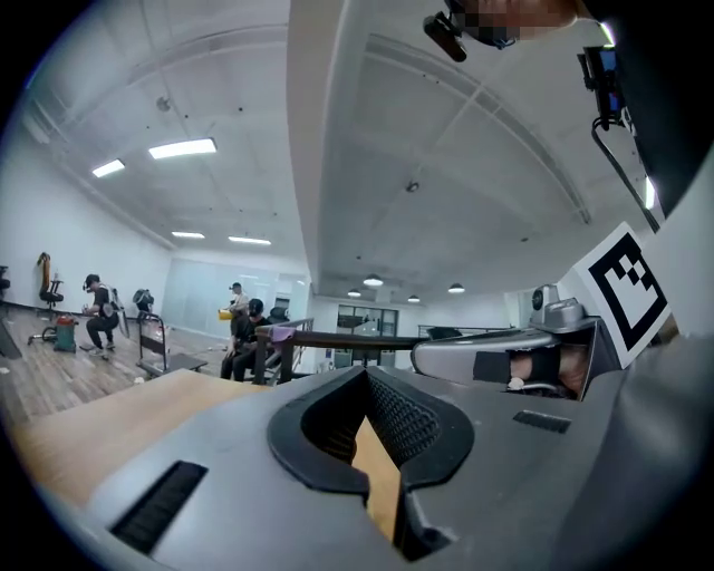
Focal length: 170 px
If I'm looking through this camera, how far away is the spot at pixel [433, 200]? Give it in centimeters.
Close to 299.0 cm.

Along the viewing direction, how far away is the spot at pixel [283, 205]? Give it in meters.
I'd say 3.829 m.

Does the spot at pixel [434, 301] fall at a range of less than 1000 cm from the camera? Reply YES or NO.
YES

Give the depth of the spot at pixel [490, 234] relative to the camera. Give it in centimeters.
Roughly 363.0 cm.

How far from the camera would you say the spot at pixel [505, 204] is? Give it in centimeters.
It's roughly 265.1 cm from the lens.

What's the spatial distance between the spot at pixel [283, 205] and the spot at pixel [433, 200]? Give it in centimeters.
The distance is about 350.6 cm.

